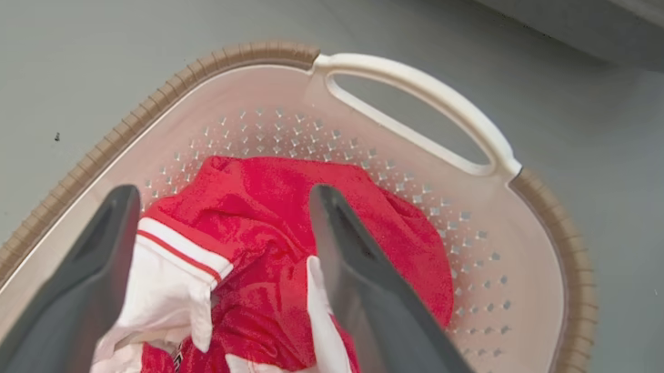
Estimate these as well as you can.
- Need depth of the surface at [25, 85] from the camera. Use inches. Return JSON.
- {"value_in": 15.3}
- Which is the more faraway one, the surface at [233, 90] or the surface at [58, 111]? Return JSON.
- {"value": "surface at [58, 111]"}
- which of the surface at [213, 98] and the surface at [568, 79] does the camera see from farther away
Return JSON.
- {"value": "surface at [568, 79]"}
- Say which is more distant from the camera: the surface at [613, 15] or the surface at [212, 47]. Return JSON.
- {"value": "surface at [212, 47]"}
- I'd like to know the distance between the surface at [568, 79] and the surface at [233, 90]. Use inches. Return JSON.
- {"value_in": 13.4}
